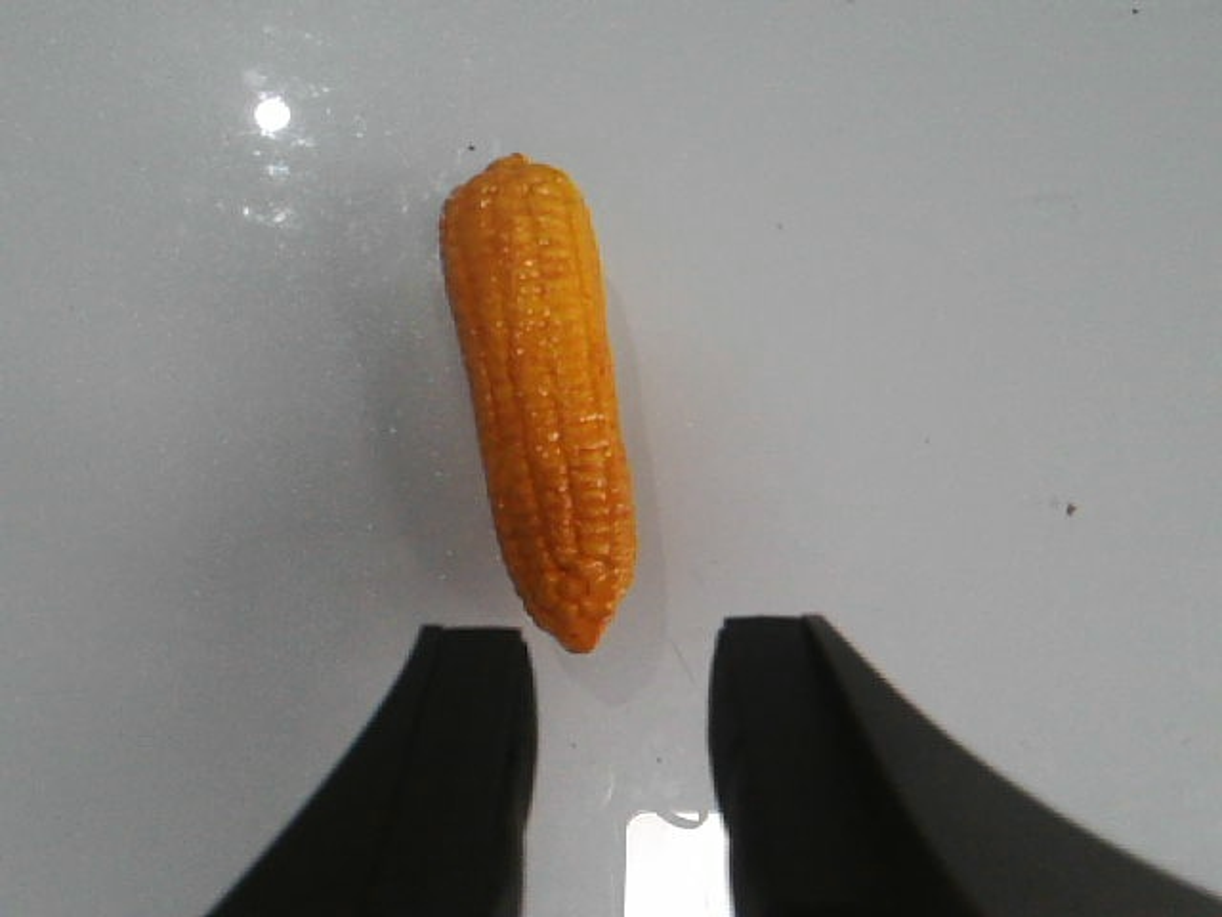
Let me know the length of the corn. 13.7 cm.
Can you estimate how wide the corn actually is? 3.7 cm.
